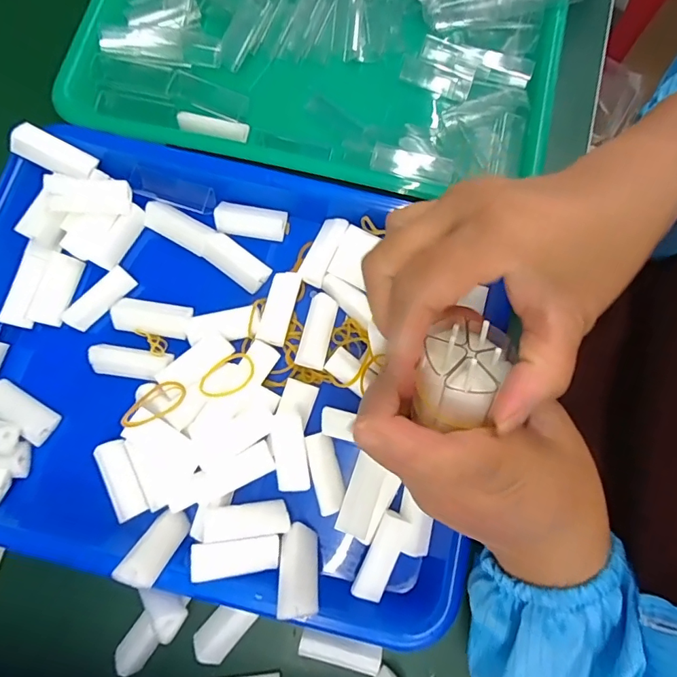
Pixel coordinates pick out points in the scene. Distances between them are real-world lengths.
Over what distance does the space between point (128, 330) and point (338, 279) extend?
13.7 centimetres

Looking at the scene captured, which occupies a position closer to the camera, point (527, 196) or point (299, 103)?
point (527, 196)

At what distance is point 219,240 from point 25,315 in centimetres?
12.6

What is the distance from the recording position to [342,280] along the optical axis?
297mm

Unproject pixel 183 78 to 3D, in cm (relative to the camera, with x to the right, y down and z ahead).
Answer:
(-10.8, -18.6, 32.9)

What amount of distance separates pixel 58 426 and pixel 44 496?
40 mm

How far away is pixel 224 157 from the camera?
0.305 meters

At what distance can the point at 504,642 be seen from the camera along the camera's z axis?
222 mm

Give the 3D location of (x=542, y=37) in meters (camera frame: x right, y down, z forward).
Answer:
(0.145, -0.214, 0.307)

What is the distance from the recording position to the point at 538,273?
0.163 metres

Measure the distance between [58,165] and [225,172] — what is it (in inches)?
4.19

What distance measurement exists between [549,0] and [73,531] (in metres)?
0.460

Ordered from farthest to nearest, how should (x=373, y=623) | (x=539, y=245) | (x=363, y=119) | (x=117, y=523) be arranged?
(x=363, y=119)
(x=117, y=523)
(x=373, y=623)
(x=539, y=245)

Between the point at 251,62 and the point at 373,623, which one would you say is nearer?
the point at 373,623

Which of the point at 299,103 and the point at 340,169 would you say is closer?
the point at 340,169

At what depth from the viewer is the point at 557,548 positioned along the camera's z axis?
0.656ft

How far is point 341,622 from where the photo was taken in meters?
0.255

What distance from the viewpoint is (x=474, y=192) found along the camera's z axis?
0.173 meters

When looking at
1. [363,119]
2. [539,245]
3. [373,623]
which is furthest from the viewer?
[363,119]

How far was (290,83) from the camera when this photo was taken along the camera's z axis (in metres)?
0.337

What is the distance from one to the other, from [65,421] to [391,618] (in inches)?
9.02

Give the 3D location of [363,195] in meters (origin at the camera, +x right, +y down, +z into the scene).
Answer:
(0.017, -0.093, 0.295)

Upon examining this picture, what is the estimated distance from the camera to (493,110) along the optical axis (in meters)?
0.309
